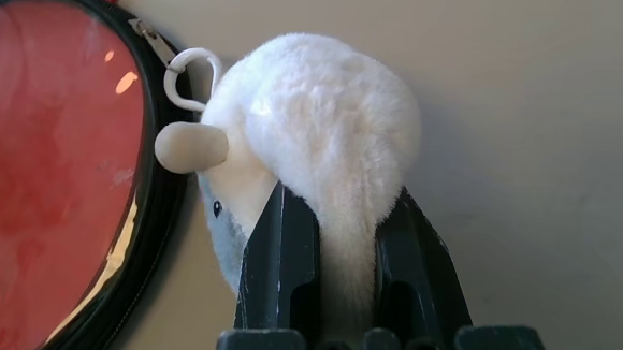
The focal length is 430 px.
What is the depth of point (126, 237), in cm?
17.1
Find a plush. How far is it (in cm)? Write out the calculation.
Location: (308, 114)
Endpoints: (156, 142), (392, 206)
Size in the image = sqrt((392 - 156)^2 + (206 - 142)^2) = 245 px
Actual size ≈ 6.5 cm
Distance from the camera = focal length * actual size / size in the image = 430 * 6.5 / 245 = 11.4 cm
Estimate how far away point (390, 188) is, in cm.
10.0
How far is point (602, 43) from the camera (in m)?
0.160
